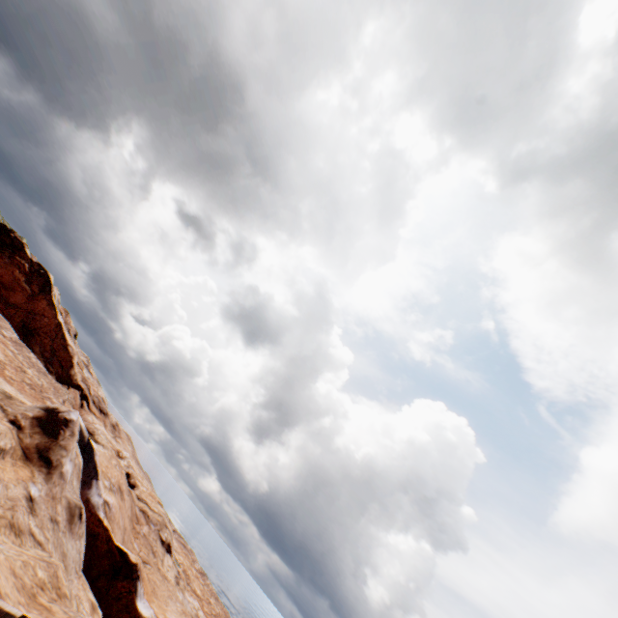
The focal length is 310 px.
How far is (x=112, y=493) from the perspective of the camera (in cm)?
2708

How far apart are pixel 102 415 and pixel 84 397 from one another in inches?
217

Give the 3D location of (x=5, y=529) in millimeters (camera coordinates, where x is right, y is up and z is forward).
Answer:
(-12677, -9210, 12898)

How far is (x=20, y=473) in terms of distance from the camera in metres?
16.3

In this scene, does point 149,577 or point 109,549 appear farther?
point 149,577

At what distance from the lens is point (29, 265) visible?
4369 centimetres

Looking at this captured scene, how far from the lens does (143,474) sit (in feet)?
178

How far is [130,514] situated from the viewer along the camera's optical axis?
3102 cm

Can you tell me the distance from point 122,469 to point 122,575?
10.6m

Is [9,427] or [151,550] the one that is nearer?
[9,427]

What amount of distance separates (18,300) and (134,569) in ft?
122

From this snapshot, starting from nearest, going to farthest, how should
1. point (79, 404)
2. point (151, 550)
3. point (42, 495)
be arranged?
point (42, 495) < point (151, 550) < point (79, 404)

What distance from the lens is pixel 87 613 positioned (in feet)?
51.0

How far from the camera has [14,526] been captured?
44.5 ft

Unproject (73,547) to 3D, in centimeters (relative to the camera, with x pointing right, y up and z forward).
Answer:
(-1402, -1425, 1842)

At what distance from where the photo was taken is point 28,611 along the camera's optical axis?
1000cm

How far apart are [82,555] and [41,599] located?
1073 cm

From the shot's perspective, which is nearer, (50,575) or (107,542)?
(50,575)

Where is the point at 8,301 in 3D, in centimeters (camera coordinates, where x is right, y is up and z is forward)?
(-3903, 94, 4009)

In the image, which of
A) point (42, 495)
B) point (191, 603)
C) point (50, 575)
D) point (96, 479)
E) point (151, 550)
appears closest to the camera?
point (50, 575)

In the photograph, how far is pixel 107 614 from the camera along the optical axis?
21.5 m

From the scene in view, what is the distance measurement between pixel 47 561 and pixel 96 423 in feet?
127

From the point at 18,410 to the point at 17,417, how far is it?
2.51 feet
